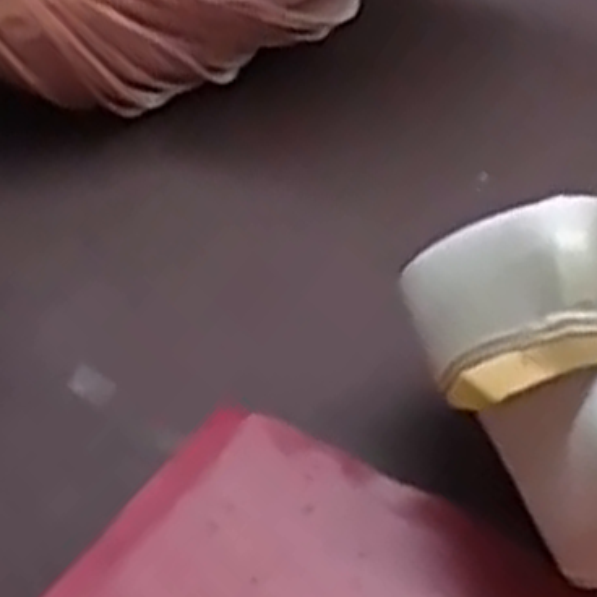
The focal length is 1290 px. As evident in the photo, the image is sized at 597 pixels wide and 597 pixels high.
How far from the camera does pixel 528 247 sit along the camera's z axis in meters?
0.39

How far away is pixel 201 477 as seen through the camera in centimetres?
44.3

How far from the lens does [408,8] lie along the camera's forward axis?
684 millimetres

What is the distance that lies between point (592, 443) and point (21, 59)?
13.79 inches

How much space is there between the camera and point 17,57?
59.3 cm

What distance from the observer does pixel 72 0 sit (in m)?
0.56

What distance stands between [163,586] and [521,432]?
12.4cm

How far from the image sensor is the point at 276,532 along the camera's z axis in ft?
1.40

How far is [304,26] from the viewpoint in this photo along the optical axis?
64.5 cm

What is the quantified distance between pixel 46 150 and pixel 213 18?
0.360 feet

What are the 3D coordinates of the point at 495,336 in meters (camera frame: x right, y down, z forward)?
(0.060, 0.011, 0.392)

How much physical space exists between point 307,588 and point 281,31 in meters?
0.32

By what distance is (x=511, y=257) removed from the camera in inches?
15.35

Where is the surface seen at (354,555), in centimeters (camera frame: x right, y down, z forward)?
(1.8, 8.3, 42.1)

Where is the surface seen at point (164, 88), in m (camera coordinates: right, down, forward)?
(-0.065, -0.102, 0.620)

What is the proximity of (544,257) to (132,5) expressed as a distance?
0.27 m

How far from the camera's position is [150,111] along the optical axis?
638mm
